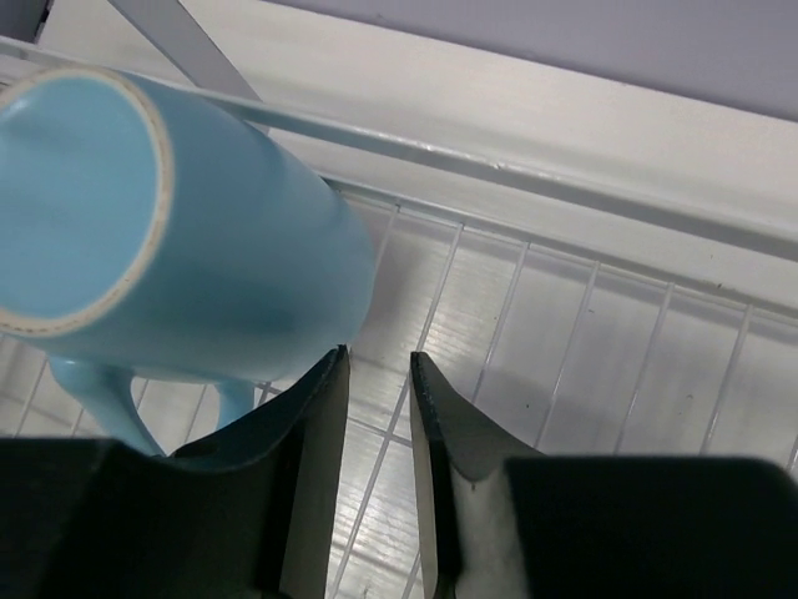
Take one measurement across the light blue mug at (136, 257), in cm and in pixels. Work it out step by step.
True size ≈ 7.5 cm
Edges: (48, 353), (256, 130)
Size in pixels = √((256 − 48)² + (353 − 130)²) = 305 px
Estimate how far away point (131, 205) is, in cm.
10.2
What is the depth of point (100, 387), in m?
0.114
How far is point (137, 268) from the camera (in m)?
0.099
